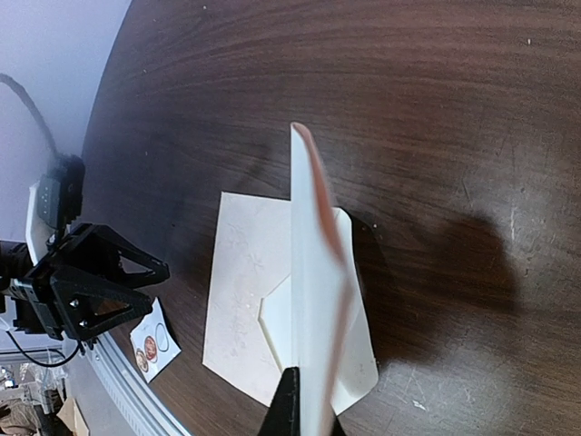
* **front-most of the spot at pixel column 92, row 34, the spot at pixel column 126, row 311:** The spot at pixel column 126, row 311.
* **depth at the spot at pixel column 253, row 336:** 22.1 cm.
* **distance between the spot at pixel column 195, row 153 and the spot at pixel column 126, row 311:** 15.9 cm.
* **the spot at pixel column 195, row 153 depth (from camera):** 28.5 cm.
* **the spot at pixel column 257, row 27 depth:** 25.3 cm.
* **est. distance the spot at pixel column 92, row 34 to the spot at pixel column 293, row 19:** 64.4 cm.
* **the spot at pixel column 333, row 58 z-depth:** 20.1 cm.
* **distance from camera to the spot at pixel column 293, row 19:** 22.7 cm.
